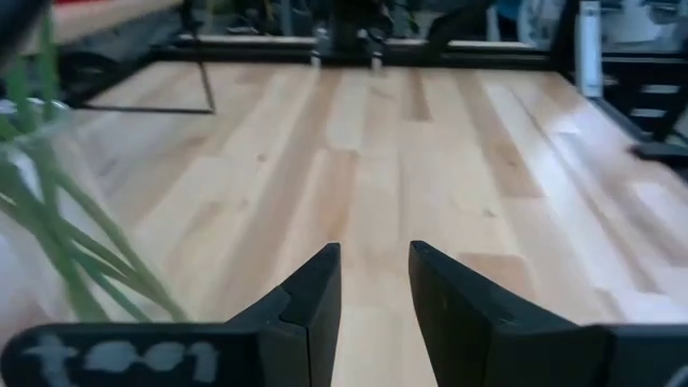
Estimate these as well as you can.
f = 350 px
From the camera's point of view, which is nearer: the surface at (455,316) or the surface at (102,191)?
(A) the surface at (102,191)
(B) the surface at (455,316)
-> B
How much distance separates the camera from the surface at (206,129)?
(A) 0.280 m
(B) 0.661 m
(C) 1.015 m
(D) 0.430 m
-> D
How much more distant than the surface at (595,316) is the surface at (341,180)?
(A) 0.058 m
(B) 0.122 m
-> B
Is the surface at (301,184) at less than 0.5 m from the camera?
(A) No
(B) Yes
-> B
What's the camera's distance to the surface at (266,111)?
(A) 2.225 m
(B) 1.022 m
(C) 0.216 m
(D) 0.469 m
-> D
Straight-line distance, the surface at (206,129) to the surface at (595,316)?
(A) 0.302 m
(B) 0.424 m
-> B
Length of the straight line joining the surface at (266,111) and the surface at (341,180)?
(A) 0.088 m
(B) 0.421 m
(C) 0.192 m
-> C
